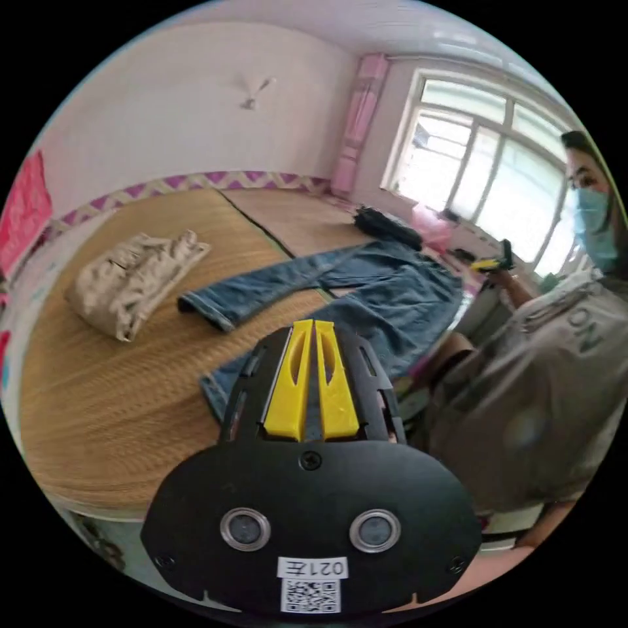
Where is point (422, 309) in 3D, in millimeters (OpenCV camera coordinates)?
(339, -34, 542)

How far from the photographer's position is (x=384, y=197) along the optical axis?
6.236 feet

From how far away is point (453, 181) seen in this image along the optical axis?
1314 mm

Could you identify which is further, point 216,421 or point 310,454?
point 216,421

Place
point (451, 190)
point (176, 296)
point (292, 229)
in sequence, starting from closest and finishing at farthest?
point (176, 296)
point (292, 229)
point (451, 190)

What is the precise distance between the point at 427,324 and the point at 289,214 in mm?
1033

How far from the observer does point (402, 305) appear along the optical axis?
0.54 meters

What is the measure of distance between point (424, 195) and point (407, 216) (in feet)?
1.16

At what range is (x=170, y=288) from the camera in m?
0.38

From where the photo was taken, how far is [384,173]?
174.3cm

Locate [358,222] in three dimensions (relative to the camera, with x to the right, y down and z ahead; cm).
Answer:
(28.3, -66.9, 115.1)

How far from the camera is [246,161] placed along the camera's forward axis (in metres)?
1.52

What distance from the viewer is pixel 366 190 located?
6.623 feet

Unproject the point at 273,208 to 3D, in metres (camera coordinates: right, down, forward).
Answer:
(-0.303, -0.770, 1.120)

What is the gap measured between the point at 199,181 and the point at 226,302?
2021 millimetres

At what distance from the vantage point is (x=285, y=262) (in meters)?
0.54

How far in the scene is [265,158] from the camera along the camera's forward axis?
1.60 metres

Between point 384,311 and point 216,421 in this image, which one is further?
point 384,311

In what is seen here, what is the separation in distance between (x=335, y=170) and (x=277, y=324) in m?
2.73

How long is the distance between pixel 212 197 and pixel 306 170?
57.99 inches

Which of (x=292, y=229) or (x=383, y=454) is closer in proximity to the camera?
(x=383, y=454)

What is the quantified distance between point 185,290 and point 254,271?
0.610ft

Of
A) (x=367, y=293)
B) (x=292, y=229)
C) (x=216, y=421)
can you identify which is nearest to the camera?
(x=216, y=421)
